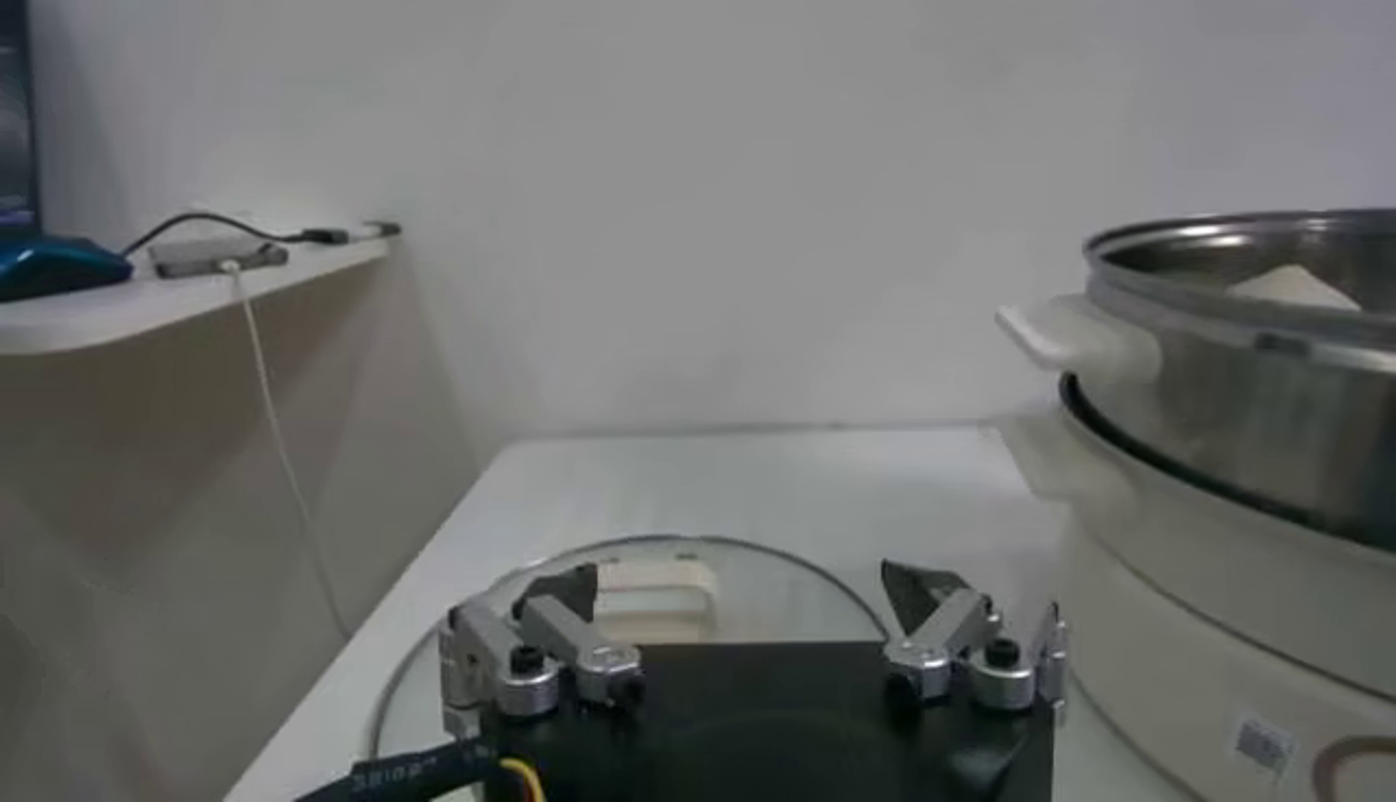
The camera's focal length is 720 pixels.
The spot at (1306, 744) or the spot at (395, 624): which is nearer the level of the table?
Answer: the spot at (395, 624)
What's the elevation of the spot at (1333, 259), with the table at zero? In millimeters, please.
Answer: 197 millimeters
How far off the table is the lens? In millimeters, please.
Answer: 288 millimeters
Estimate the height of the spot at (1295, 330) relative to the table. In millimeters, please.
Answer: 216 millimeters
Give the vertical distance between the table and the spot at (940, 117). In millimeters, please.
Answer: 284 millimeters
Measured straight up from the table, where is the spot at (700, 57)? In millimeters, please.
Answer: 345 millimeters
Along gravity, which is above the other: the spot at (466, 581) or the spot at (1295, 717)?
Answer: the spot at (1295, 717)
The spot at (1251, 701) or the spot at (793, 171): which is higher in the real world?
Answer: the spot at (793, 171)
